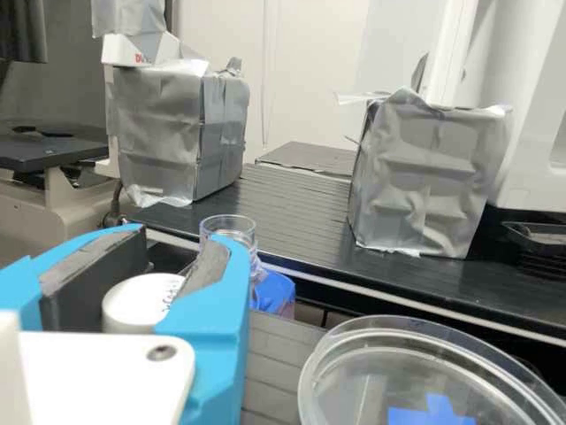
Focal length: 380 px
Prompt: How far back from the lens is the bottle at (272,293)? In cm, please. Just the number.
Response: 24.4

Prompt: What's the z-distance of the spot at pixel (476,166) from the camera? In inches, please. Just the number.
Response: 11.1

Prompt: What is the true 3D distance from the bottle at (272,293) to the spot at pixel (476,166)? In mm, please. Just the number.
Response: 173

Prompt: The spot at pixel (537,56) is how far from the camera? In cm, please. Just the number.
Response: 27.5

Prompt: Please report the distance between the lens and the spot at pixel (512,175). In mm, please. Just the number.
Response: 298

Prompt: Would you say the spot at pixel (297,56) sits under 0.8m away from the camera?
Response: No

